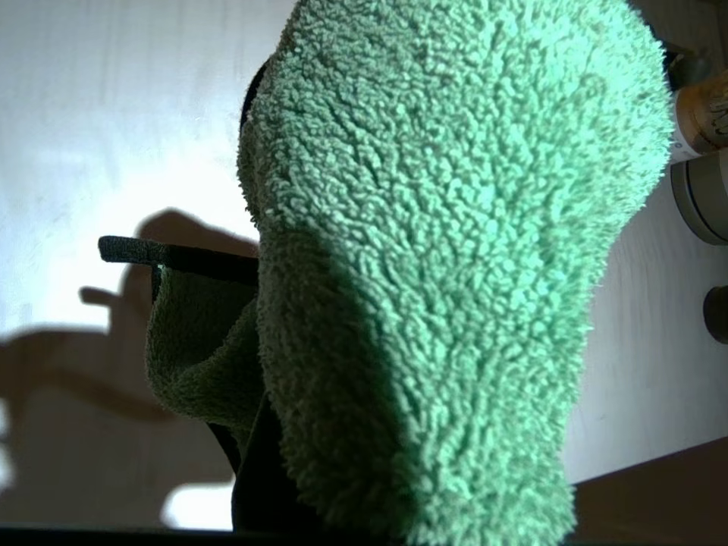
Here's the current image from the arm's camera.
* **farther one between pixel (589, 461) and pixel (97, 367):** pixel (589, 461)
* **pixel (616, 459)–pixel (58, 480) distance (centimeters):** 51
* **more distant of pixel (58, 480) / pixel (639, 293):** pixel (639, 293)
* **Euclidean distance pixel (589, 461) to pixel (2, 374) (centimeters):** 51
